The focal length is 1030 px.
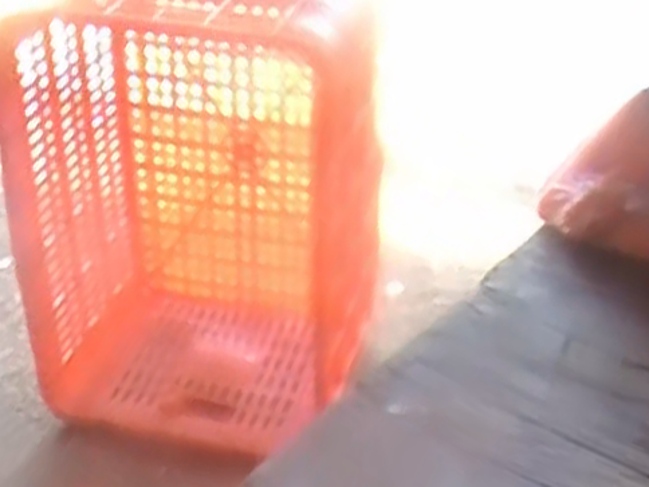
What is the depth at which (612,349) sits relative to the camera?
2.993 ft

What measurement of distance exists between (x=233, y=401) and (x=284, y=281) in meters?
0.172

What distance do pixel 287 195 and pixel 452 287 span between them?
0.299m

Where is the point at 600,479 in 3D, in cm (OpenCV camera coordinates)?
(21.3, 18.3, 80.6)

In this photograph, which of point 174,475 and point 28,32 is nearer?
point 28,32

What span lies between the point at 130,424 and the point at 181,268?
0.219 metres

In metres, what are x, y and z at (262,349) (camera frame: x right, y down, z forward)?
(-0.078, 0.133, 1.288)

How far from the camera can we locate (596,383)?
0.898 m

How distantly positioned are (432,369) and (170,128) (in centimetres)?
47.7

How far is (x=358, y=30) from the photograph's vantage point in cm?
90.4

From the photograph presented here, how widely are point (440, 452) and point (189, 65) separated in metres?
0.565

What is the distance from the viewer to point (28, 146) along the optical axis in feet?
3.364

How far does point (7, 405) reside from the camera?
1.150 meters

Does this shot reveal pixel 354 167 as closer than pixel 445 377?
No

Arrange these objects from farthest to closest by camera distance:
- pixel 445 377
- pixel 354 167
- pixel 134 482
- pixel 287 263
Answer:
pixel 287 263 → pixel 134 482 → pixel 354 167 → pixel 445 377

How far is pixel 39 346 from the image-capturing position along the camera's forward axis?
3.820 ft

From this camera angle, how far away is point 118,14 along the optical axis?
953mm

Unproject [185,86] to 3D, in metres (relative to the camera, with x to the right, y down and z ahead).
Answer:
(-0.159, -0.180, 1.183)

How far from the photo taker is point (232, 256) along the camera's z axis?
1.251 metres

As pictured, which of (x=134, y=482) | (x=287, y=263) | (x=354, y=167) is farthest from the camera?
(x=287, y=263)

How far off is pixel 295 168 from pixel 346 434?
0.422m

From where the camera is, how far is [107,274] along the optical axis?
3.959 ft

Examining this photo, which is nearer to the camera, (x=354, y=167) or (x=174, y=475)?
(x=354, y=167)
